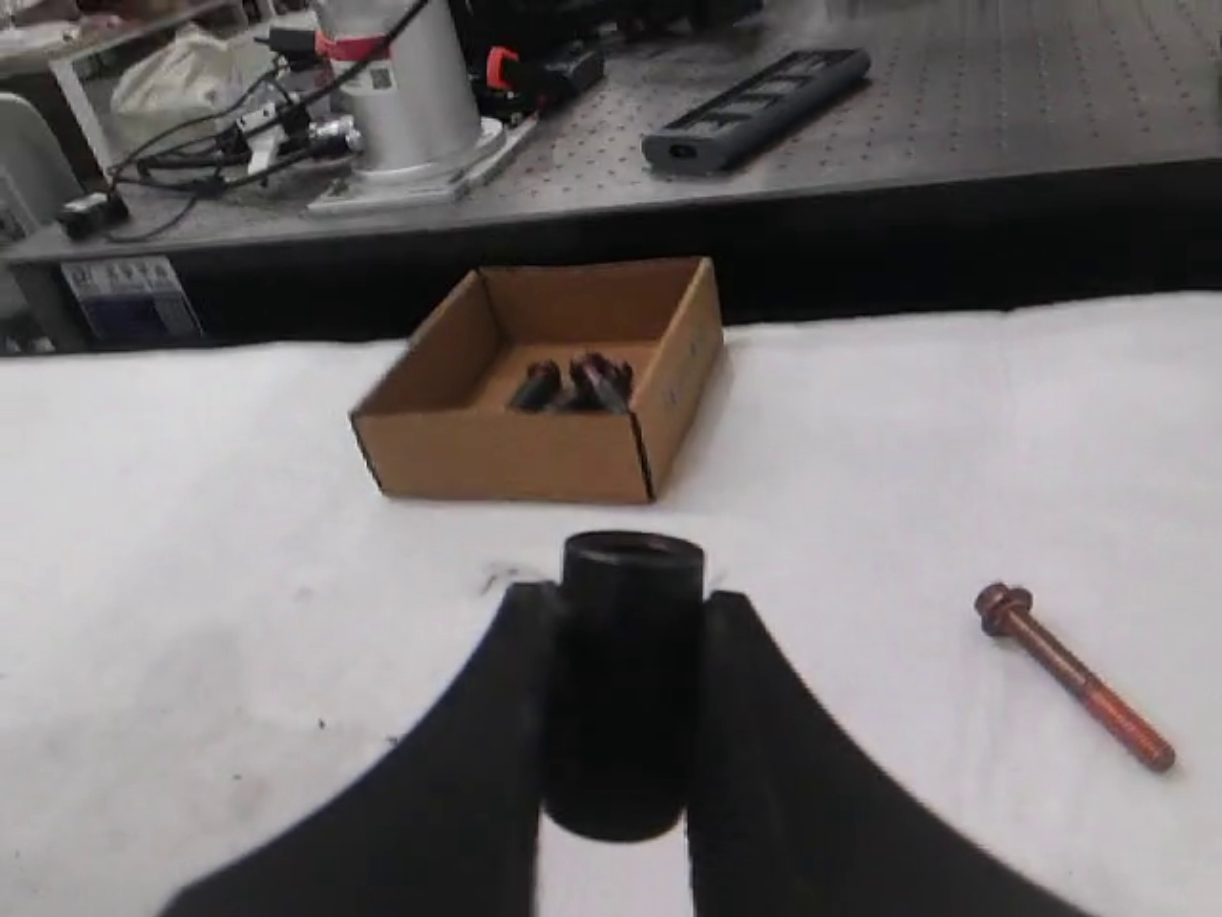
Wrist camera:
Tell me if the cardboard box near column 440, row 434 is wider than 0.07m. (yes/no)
yes

